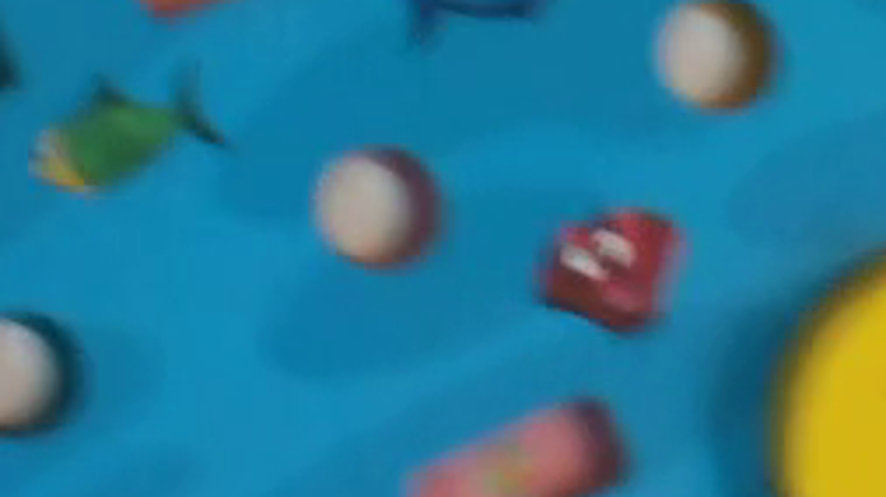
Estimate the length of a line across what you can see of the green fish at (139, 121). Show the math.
True size ≈ 1.7 cm
Endpoints: (33, 160), (198, 100)
Apparent size = √((198 - 33)² + (160 - 100)²) = 176 px
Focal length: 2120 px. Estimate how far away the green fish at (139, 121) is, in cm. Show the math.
Depth = focal length × true size / apparent size = 2120 × 1.7 / 176 = 20.5 cm
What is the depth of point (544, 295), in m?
0.22
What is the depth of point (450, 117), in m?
0.22
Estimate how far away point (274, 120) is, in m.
0.22
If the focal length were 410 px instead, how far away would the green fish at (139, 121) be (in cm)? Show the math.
Depth = focal length × true size / apparent size = 410 × 1.7 / 176 = 4.0 cm
